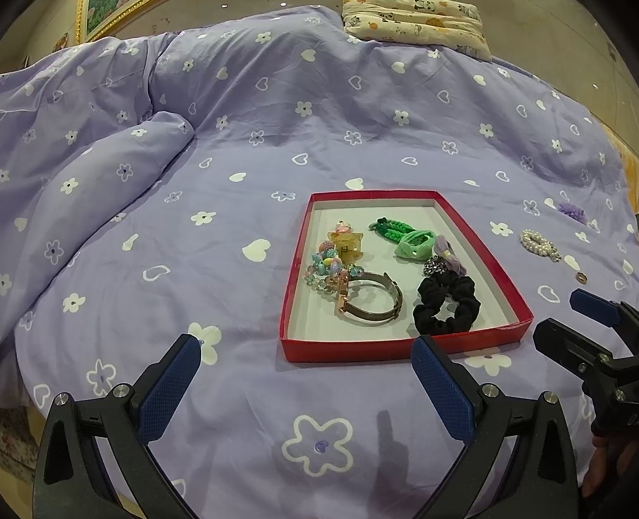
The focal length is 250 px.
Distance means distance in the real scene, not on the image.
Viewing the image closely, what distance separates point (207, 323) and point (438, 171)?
50.3 cm

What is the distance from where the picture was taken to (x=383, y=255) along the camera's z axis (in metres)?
0.297

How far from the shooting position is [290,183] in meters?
0.473

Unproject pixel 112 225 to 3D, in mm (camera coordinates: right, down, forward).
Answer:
(-425, -74, 390)

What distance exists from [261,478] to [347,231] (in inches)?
11.13

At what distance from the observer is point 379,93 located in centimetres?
52.0

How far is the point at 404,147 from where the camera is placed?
54.0 cm

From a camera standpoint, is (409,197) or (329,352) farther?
(409,197)

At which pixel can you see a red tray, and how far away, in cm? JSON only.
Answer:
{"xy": [399, 349], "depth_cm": 16.3}

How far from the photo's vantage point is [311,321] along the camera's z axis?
0.220 metres

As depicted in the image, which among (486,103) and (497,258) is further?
(486,103)

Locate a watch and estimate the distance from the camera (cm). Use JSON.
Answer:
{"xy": [370, 301], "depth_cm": 23.5}

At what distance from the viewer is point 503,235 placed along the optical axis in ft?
1.034

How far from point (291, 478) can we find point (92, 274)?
15.43 inches

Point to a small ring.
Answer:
(580, 277)

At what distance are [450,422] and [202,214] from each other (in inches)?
17.20

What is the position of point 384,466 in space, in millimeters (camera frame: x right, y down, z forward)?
(39, 117, 105)

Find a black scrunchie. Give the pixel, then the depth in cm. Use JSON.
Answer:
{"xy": [447, 304], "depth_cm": 20.6}

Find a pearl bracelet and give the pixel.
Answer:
(539, 243)

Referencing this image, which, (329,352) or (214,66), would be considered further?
(214,66)

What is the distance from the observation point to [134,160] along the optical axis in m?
0.446

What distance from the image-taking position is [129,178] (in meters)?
0.436

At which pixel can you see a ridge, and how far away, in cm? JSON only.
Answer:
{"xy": [112, 192], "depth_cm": 39.7}
